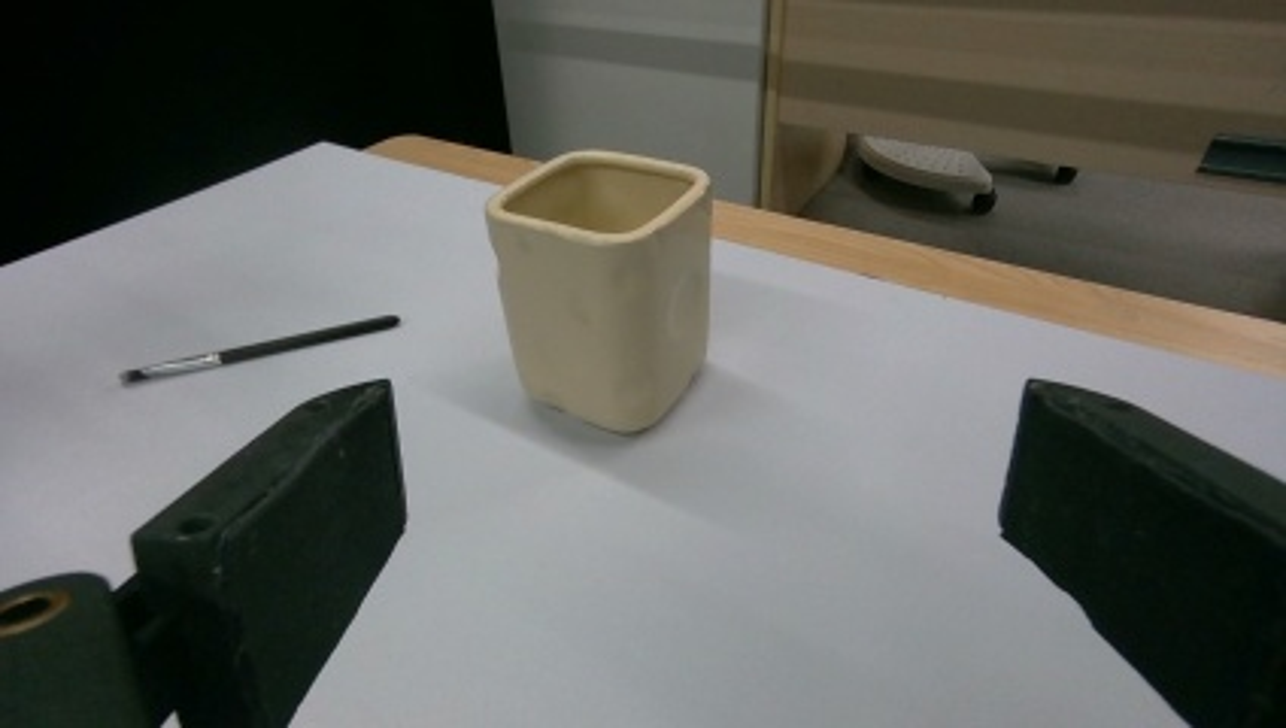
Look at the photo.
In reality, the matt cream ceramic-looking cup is 9.4 centimetres wide.
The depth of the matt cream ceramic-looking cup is 25.7 centimetres.
